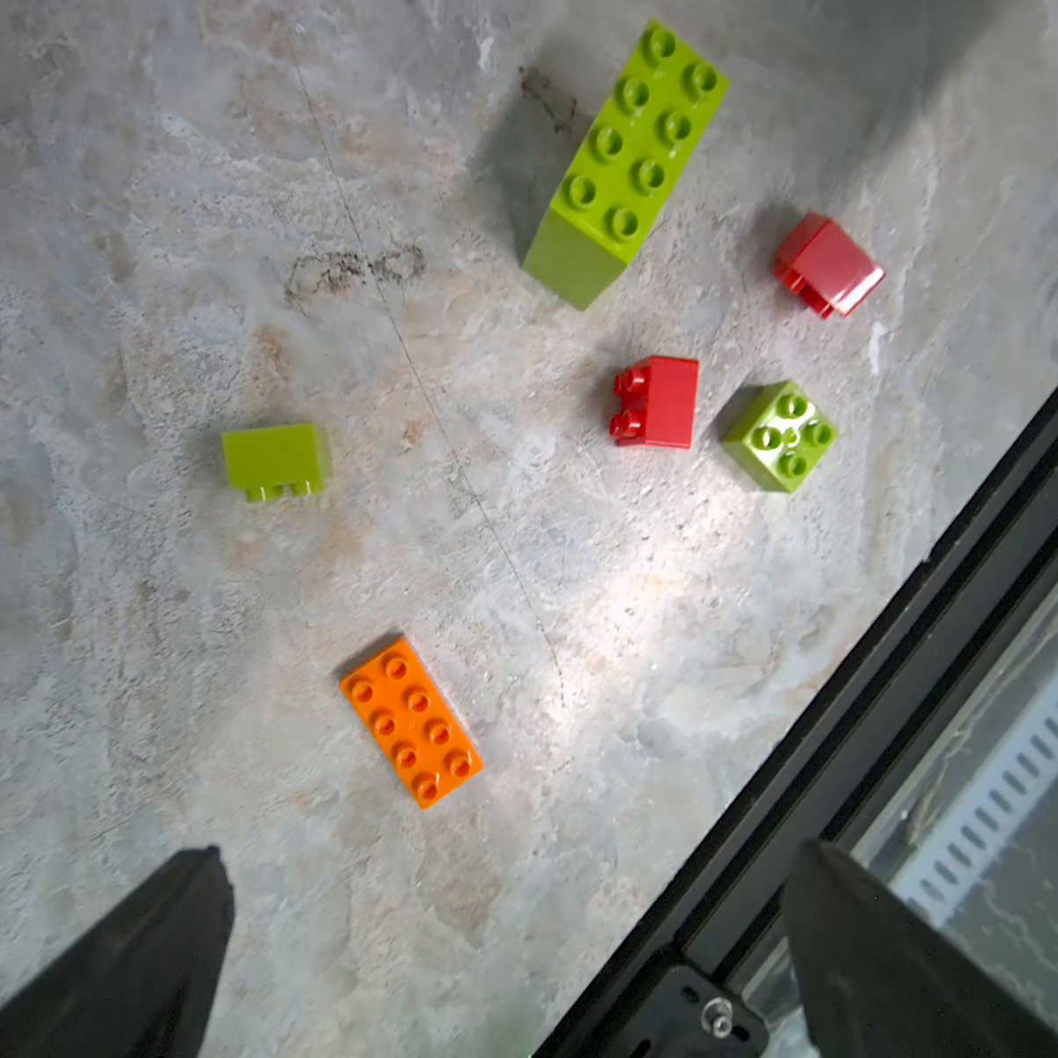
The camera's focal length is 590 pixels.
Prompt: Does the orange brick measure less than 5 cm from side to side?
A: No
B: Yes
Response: B

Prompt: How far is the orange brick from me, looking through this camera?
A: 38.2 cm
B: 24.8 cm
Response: B

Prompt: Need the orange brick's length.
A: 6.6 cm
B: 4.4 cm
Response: A

